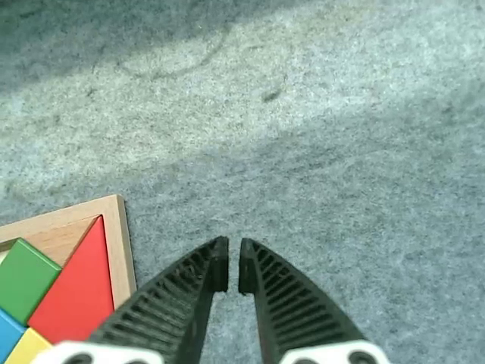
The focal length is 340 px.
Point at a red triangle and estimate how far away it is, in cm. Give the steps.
Location: (76, 303)
Endpoints: (62, 270), (112, 304)
Span in pixels = √((112 - 62)² + (304 - 270)²) = 60 px
Actual span ≈ 3.4 cm
Depth = focal length × actual span / span in pixels = 340 × 3.4 / 60 = 19.3 cm
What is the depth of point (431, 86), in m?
0.198
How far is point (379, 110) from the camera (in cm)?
19.8
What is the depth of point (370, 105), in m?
0.200
